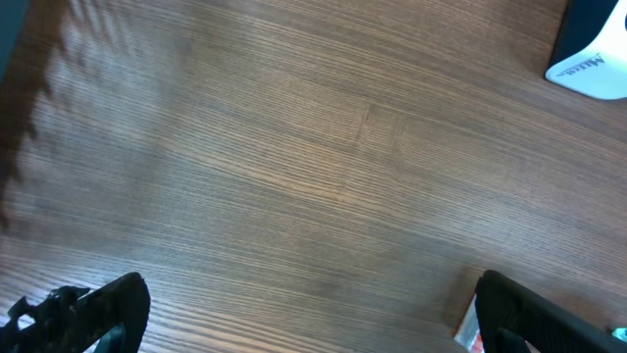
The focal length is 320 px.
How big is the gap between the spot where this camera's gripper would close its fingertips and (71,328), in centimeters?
5.8

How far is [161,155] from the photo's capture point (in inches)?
10.68

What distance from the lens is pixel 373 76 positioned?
0.295 m

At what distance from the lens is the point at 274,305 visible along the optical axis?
11.30 inches

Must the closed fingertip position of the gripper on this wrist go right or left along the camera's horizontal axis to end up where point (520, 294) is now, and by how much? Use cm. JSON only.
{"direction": "right", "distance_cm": 5.3}

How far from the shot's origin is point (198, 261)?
27.7 cm

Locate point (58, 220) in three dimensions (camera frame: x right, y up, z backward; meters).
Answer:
(-0.213, -0.035, -0.262)

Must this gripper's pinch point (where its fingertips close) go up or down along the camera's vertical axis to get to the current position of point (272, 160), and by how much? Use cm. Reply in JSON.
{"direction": "up", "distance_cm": 4.9}

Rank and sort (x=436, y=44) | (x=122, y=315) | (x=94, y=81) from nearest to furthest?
(x=122, y=315)
(x=94, y=81)
(x=436, y=44)

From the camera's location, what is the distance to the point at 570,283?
0.327 meters

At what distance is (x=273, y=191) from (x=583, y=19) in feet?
1.052

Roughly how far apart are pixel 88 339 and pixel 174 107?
23.7cm

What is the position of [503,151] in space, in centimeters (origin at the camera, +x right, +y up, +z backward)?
(18.8, 2.6, -31.4)

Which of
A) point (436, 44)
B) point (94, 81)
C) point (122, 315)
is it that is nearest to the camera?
point (122, 315)

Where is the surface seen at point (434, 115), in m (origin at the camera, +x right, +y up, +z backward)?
(0.115, 0.060, -0.303)

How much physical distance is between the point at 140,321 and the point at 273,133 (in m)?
0.212

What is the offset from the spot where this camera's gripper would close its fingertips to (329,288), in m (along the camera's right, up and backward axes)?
(0.016, -0.069, -0.198)

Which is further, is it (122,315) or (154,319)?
(154,319)

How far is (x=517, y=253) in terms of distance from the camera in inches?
12.53

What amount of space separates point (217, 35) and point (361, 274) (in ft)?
0.821

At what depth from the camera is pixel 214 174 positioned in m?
0.277

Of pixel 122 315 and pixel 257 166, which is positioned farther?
pixel 257 166

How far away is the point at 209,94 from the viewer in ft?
0.904

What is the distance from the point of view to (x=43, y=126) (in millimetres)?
259

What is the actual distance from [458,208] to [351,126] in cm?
13.3

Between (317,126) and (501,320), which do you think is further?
(317,126)

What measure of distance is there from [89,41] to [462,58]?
1.097ft
